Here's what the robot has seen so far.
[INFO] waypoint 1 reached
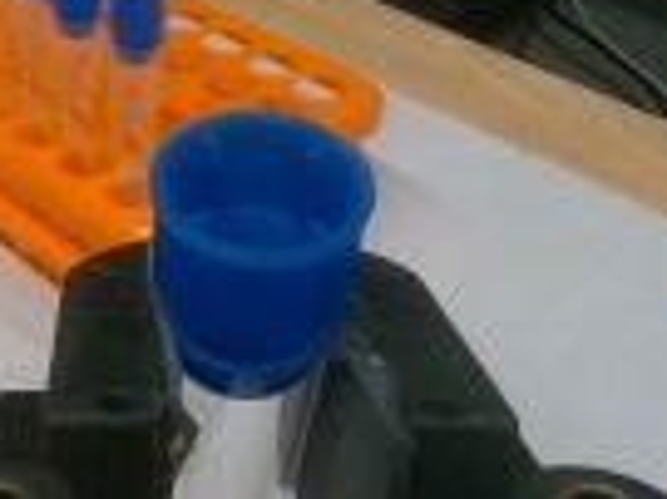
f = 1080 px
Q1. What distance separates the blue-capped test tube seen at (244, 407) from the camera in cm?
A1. 7.9 centimetres

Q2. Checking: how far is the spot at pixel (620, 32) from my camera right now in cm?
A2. 193.5 centimetres

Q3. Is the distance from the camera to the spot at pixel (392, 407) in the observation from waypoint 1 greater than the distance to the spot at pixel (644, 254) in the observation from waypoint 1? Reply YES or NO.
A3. NO

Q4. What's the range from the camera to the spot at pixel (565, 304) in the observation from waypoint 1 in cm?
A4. 38.5 centimetres

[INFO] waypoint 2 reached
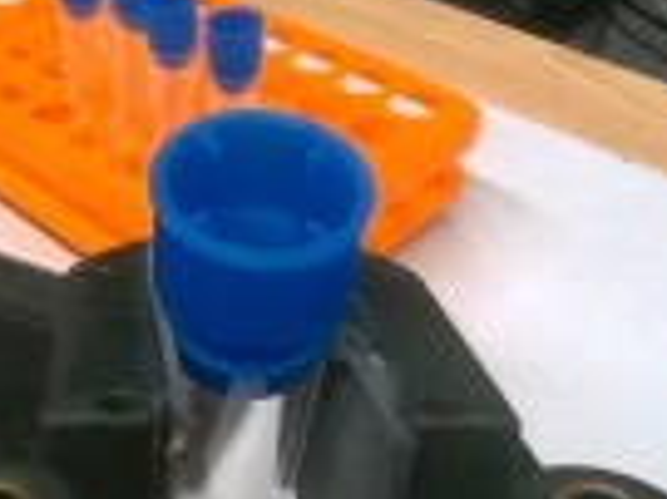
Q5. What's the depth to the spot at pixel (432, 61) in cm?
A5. 54.7 centimetres

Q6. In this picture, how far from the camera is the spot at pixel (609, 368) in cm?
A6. 36.0 centimetres

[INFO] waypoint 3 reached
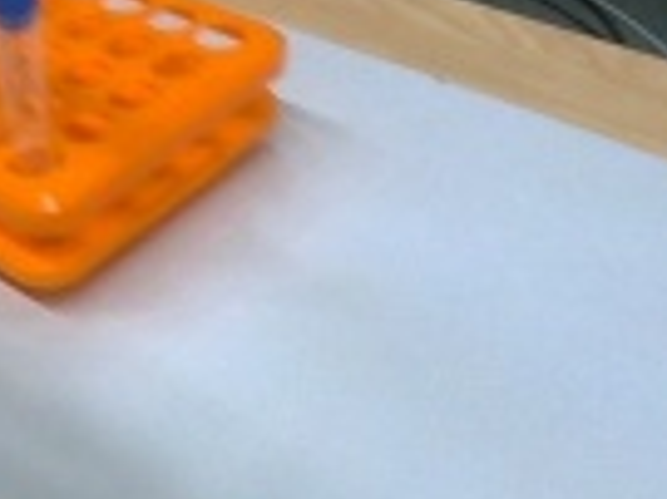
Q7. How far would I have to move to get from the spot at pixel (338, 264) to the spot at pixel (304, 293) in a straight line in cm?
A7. 1.8 centimetres

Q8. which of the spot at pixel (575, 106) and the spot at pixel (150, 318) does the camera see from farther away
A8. The spot at pixel (575, 106)

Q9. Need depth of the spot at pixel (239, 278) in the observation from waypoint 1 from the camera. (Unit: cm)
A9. 6.9 centimetres

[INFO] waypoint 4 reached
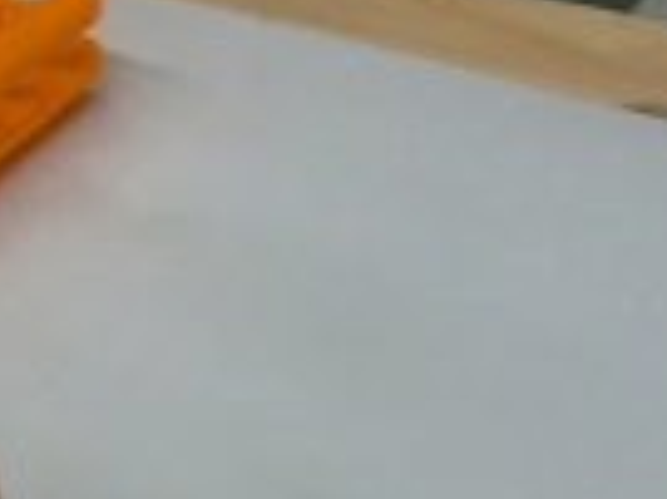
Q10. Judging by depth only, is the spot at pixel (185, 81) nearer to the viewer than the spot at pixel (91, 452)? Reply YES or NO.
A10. NO

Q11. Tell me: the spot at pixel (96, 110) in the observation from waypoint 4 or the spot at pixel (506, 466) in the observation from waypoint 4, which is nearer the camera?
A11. The spot at pixel (506, 466) in the observation from waypoint 4

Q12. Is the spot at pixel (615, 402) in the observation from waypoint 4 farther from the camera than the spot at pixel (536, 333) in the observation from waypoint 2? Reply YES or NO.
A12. NO

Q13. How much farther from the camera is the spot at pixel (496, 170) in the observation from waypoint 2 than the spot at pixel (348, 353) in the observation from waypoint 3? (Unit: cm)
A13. 11.0 centimetres

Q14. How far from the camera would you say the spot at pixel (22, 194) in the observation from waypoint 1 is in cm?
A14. 34.0 centimetres

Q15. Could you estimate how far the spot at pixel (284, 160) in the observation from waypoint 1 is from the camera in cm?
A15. 7.6 centimetres

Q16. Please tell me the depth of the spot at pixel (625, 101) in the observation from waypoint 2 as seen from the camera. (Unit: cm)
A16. 52.3 centimetres

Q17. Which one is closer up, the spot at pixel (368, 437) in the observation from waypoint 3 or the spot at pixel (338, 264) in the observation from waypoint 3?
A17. The spot at pixel (368, 437) in the observation from waypoint 3

